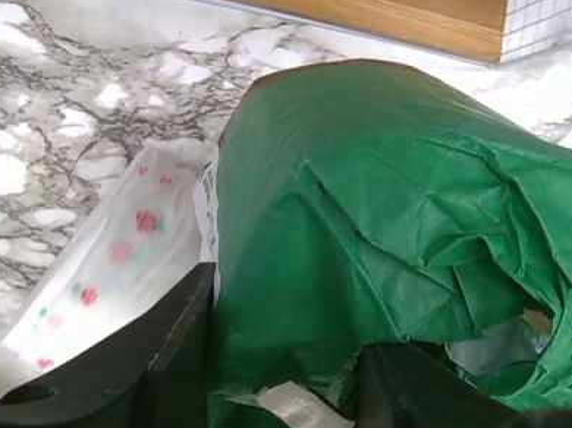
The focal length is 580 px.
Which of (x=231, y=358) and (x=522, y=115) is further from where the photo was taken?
(x=522, y=115)

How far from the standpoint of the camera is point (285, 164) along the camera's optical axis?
0.111m

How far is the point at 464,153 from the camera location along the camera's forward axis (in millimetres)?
106

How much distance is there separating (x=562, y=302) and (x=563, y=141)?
345 mm

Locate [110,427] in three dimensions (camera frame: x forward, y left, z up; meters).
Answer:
(0.064, 0.019, -0.024)

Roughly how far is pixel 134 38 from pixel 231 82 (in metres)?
0.057

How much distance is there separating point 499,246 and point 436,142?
0.075 ft

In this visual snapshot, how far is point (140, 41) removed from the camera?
32.0 cm

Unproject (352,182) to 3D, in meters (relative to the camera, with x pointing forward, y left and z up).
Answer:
(0.104, -0.012, 0.006)

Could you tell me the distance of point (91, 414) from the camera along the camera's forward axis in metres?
0.061

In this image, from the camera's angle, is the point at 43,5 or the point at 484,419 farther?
the point at 43,5

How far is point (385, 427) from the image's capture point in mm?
82

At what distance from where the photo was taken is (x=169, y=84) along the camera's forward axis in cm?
32.6

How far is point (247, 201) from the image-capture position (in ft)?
0.398

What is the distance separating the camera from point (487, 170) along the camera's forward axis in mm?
107

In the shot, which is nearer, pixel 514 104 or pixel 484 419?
pixel 484 419

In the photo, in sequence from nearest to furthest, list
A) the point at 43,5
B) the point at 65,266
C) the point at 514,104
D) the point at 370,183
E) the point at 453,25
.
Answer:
the point at 370,183 → the point at 65,266 → the point at 43,5 → the point at 453,25 → the point at 514,104

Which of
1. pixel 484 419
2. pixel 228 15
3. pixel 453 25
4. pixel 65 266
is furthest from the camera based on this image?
pixel 453 25

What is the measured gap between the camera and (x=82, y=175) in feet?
1.035

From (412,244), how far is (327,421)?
43mm

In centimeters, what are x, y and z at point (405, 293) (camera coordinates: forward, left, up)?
(10.7, -2.3, -1.5)

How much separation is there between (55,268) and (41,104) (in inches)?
4.70

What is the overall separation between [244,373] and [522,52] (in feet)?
1.177
